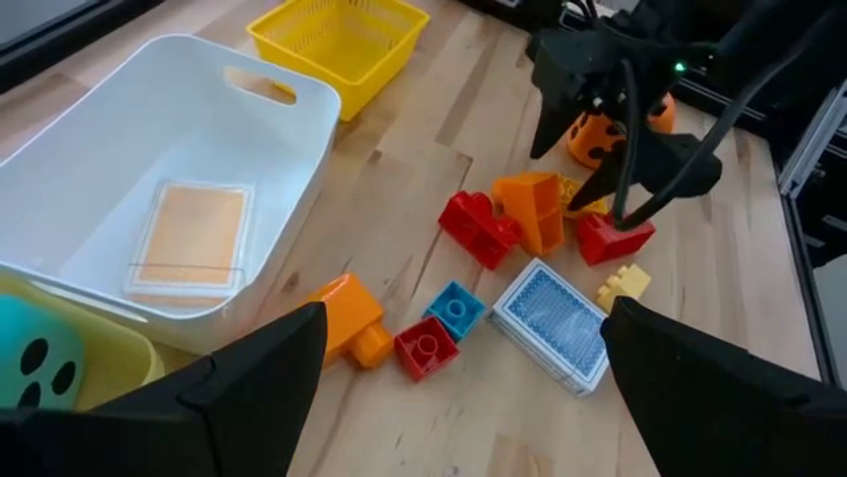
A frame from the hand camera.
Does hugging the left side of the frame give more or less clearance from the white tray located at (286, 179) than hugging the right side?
less

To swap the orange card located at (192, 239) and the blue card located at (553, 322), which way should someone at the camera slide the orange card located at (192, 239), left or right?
right

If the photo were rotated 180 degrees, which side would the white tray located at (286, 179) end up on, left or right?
right

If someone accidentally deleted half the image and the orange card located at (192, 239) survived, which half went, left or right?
right

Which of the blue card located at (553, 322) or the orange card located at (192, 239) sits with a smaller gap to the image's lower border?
the blue card

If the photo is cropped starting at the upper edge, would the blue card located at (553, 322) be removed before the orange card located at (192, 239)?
no

